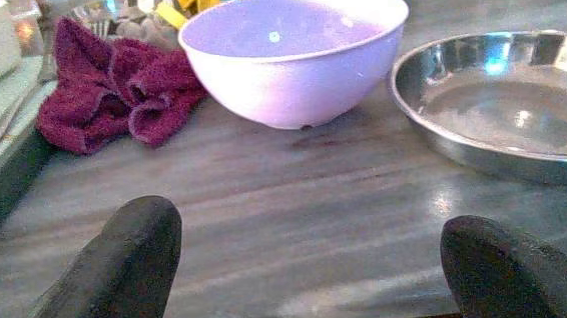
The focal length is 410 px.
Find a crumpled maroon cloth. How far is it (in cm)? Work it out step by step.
Position in the image: (114, 94)
Edge pixels: (57, 81), (188, 118)
Span in the image = √((188 − 57)² + (118 − 81)²) = 136 px
Actual span ≈ 9.8 cm
Distance from the camera = focal length × actual span / span in the image = 410 × 9.8 / 136 = 29.5 cm
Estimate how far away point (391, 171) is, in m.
0.217
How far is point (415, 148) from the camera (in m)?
0.229
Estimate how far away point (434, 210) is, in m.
0.191
